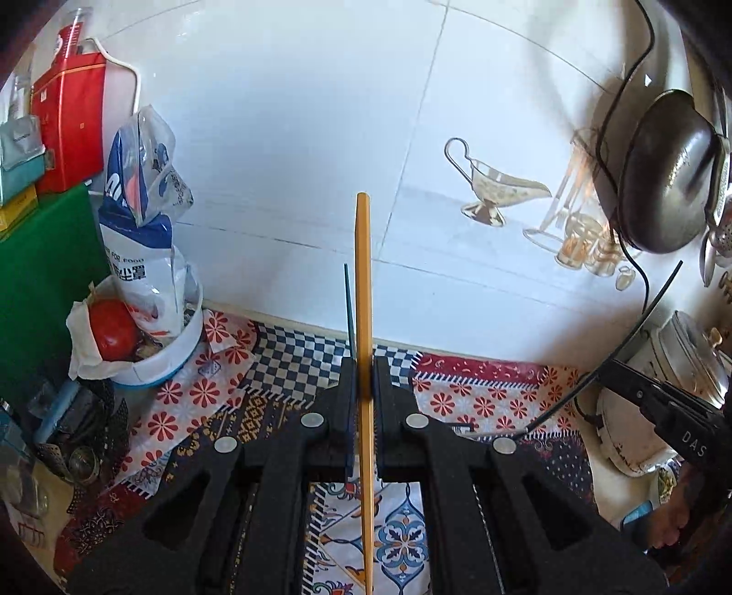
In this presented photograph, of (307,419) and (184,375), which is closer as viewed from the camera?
(307,419)

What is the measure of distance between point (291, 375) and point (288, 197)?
0.235m

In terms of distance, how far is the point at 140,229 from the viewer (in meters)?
0.177

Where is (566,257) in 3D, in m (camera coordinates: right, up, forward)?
(0.257, 0.047, 0.293)

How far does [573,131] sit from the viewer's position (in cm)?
19.8

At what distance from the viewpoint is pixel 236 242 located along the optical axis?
0.320m

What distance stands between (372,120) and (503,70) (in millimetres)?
140

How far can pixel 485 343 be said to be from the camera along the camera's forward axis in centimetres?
39.5

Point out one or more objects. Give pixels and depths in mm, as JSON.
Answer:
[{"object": "yellow chopstick", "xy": [364, 293], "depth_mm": 124}]

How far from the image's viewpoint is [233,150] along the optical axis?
0.247 metres

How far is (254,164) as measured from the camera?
0.258 metres

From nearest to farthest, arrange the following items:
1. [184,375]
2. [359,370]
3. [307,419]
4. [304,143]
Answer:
1. [307,419]
2. [359,370]
3. [304,143]
4. [184,375]

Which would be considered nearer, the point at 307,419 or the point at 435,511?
the point at 435,511

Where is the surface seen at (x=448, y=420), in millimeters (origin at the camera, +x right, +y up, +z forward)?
(118, -181, 363)

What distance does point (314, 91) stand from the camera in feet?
0.689

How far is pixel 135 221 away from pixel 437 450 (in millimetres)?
259

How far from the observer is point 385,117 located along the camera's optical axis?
224 mm

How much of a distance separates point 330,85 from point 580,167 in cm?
27.6
